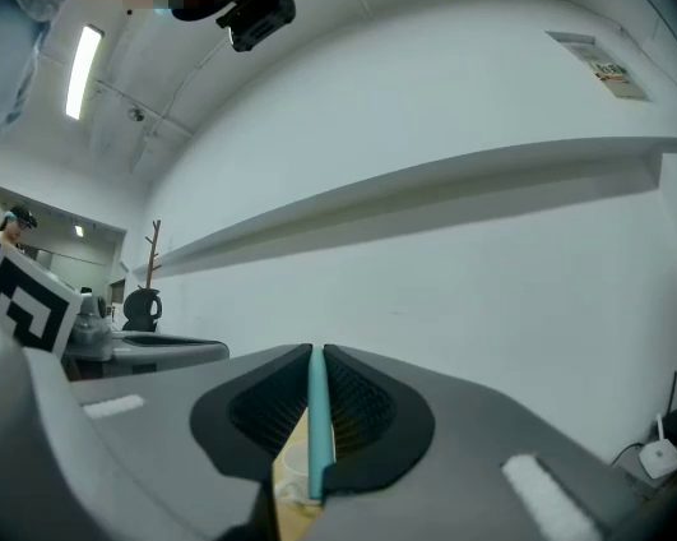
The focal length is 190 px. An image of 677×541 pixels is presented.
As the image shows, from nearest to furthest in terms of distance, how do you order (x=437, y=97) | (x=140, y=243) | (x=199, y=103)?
(x=437, y=97) → (x=199, y=103) → (x=140, y=243)

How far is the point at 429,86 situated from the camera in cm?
48.5

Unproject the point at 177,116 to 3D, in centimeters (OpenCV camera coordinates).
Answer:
(-185.2, -177.4, 137.0)

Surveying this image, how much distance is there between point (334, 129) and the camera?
634 mm

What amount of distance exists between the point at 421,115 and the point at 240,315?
1.16 m

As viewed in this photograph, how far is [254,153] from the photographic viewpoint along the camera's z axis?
85.1 cm

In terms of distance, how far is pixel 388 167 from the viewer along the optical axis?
52.1cm

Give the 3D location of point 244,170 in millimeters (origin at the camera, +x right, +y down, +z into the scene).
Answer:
(-495, -527, 860)

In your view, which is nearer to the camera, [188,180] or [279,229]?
[279,229]

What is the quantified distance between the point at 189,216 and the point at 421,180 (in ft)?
4.72

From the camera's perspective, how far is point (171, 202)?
1408mm

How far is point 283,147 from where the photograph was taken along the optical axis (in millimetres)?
749

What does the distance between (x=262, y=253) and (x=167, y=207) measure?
5.086ft

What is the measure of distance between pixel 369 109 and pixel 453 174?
1.287ft

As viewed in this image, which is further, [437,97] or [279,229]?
[279,229]

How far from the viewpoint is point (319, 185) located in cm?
62.0

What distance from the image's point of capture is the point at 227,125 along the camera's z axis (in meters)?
1.13
